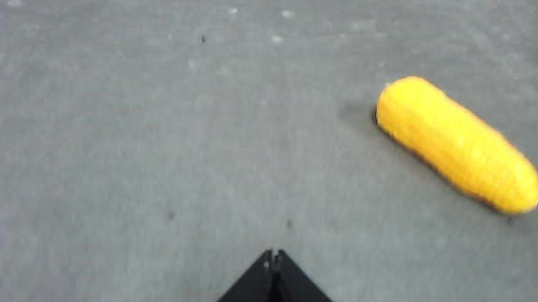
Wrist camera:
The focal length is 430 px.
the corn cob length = 13.5 cm
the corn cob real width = 4.6 cm
